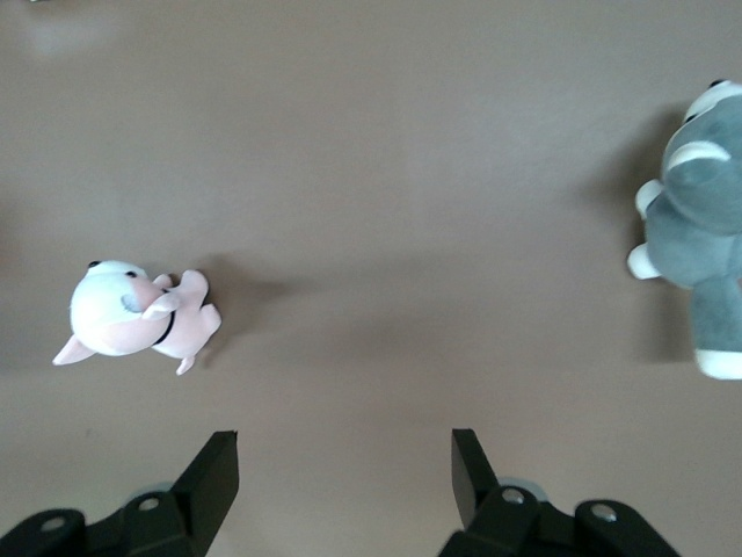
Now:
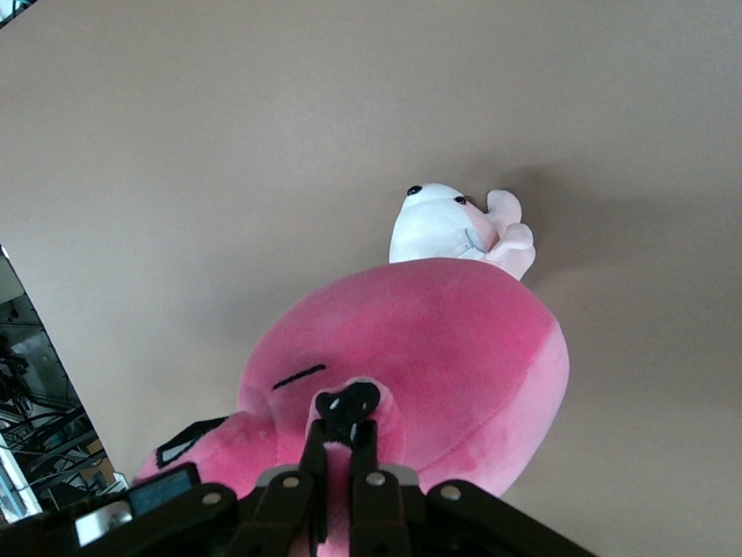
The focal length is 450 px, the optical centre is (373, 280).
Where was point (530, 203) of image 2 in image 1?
[217, 281]
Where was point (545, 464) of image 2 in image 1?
[246, 505]
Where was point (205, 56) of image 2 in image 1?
out of view
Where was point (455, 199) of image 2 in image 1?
[126, 272]
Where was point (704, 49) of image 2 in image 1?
[307, 186]
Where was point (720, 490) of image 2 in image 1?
[361, 506]
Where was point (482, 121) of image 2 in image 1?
[181, 217]
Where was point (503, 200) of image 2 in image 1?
[190, 277]
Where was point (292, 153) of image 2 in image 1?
[30, 228]
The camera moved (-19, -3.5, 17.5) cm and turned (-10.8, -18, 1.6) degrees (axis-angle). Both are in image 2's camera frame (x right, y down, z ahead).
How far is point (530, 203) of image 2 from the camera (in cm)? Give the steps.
Same point in image 1: (217, 281)
Lens distortion: small
Corrected for the turn = (217, 281) rotated by (10.8, 18, -1.6) degrees = (362, 199)
Parallax in x = 362 - 530 = -168 px
Pixels from centre = 362 - 373 = -11 px
Depth = (focal length · move right - pixels from centre · move ahead) / parallax = (450 · (-19) - (-11) · 17.5) / (-168) = (-8550 - (-192.5)) / (-168) = -8357.5 / (-168) = 49.7 cm
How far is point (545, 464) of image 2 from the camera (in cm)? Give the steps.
Same point in image 1: (246, 505)
Lens distortion: small
Corrected for the turn = (246, 505) rotated by (10.8, 18, -1.6) degrees = (399, 402)
Parallax in x = 399 - 545 = -146 px
Pixels from centre = 399 - 373 = 26 px
Depth = (focal length · move right - pixels from centre · move ahead) / parallax = (450 · (-19) - 26 · 17.5) / (-146) = (-8550 - 455) / (-146) = -9005 / (-146) = 61.7 cm
